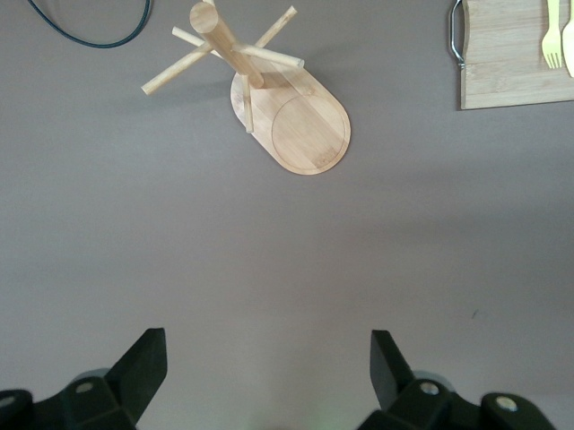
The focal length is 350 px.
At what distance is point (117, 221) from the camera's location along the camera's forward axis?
24.66 inches

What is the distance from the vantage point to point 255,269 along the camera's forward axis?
630mm

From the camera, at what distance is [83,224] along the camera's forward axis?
63.1cm

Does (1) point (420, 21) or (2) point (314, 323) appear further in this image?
(2) point (314, 323)

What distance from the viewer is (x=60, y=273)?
2.141 feet

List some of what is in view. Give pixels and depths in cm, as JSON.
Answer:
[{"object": "stand", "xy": [277, 108], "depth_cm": 56.3}]

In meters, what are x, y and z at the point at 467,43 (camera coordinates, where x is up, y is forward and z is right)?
(0.267, 0.524, 0.271)

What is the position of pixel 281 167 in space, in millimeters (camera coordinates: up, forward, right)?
(87, 592, -15)

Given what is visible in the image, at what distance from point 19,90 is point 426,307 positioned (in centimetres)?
80.6

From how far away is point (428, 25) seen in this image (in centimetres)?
53.6

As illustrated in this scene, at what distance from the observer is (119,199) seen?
0.618 metres

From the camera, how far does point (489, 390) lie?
65.1cm

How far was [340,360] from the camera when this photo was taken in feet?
2.152

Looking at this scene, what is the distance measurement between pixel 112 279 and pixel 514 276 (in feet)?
2.390

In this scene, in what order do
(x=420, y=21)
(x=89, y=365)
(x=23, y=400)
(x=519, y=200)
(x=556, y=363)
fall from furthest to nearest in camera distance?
(x=89, y=365), (x=556, y=363), (x=519, y=200), (x=420, y=21), (x=23, y=400)

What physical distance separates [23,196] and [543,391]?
1.026 metres

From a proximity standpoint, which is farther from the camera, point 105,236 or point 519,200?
point 105,236

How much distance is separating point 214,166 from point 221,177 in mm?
23
